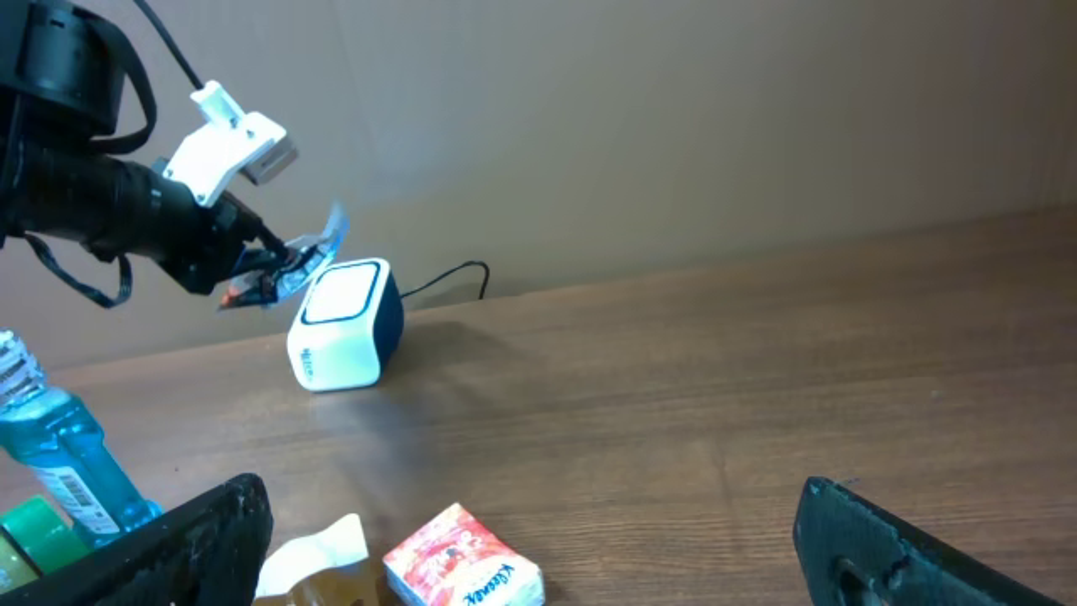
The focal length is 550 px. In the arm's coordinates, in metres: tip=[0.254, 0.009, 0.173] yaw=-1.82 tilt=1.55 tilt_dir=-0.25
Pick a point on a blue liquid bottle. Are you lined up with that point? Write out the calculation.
Blue liquid bottle: at (51, 430)
Going straight down, the gripper lands: below the picture
Error right in the picture: about -0.293 m
Error up in the picture: about 0.174 m
Picture right, in the arm's axes = (cos(yaw), sin(yaw)) = (cos(-1.82), sin(-1.82)) = (-0.247, -0.969)
Picture up, in the arm's axes = (-sin(yaw), cos(yaw)) = (0.969, -0.247)
Move = error right * picture right + error up * picture up = -0.293 * (-0.247, -0.969) + 0.174 * (0.969, -0.247) = (0.241, 0.241) m
Target = tip + move = (0.254, 0.009) + (0.241, 0.241) = (0.495, 0.250) m
Distance to move = sqrt(0.241^2 + 0.241^2) = 0.341 m
Lined up (within 0.02 m)? 0.341 >= 0.02, so no
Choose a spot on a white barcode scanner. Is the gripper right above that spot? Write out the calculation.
White barcode scanner: at (345, 330)
Going straight down, the gripper lands: below the picture
Error right in the picture: about -0.204 m
Error up in the picture: about 0.371 m
Picture right, in the arm's axes = (cos(yaw), sin(yaw)) = (cos(-1.82), sin(-1.82)) = (-0.247, -0.969)
Picture up, in the arm's axes = (-sin(yaw), cos(yaw)) = (0.969, -0.247)
Move = error right * picture right + error up * picture up = -0.204 * (-0.247, -0.969) + 0.371 * (0.969, -0.247) = (0.410, 0.106) m
Target = tip + move = (0.254, 0.009) + (0.410, 0.106) = (0.664, 0.115) m
Distance to move = sqrt(0.410^2 + 0.106^2) = 0.423 m
Lined up (within 0.02 m)? 0.423 >= 0.02, so no
